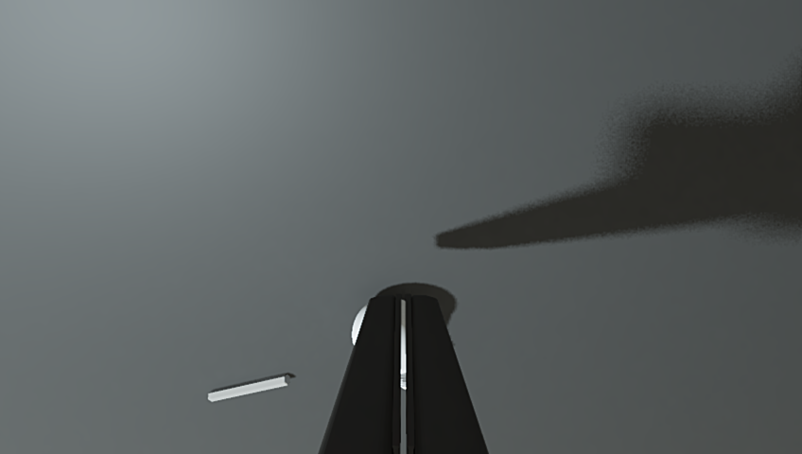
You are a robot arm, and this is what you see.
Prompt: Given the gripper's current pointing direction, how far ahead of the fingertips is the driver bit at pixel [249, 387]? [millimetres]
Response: ~39 mm

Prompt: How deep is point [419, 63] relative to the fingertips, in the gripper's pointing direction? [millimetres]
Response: ~12 mm

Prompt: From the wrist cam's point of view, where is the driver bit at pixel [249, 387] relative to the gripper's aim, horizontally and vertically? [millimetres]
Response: left: 74 mm, then down: 87 mm

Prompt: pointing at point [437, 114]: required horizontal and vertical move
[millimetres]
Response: right: 8 mm, then up: 47 mm

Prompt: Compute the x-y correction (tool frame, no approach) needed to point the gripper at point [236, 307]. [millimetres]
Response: left: 64 mm, then down: 30 mm

